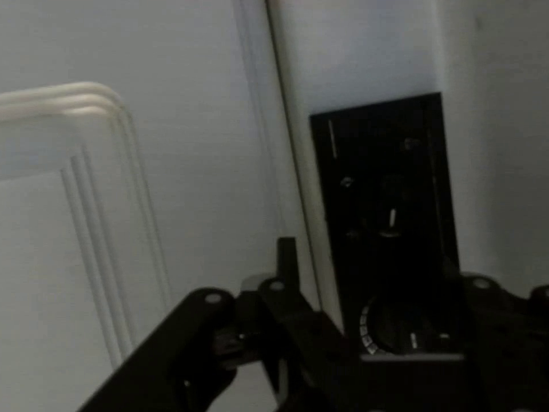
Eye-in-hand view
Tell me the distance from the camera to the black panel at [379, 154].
15.9 cm.
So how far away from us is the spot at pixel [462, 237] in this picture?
16.6 cm.
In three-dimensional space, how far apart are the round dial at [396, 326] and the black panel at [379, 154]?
6.8 cm.
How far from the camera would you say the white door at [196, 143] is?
16.0 cm.
